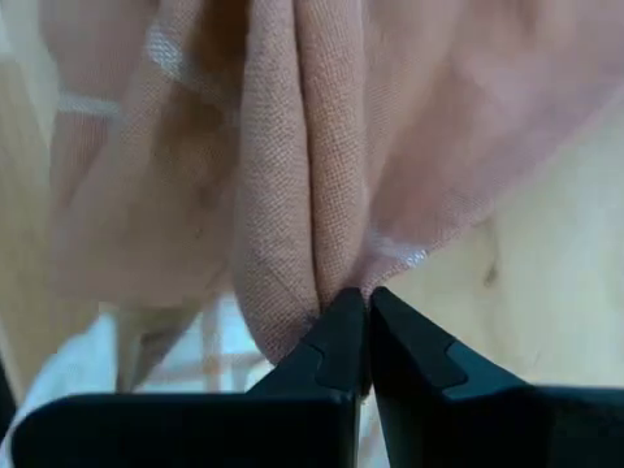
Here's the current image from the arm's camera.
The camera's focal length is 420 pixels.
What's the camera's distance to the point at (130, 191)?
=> I'd estimate 16.3 centimeters.
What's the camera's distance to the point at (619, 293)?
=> I'd estimate 17.7 centimeters.
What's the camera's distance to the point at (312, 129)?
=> I'd estimate 11.2 centimeters.
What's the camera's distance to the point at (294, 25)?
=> I'd estimate 11.4 centimeters.
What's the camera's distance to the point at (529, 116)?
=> I'd estimate 17.2 centimeters.
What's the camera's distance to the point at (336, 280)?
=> I'd estimate 10.9 centimeters.
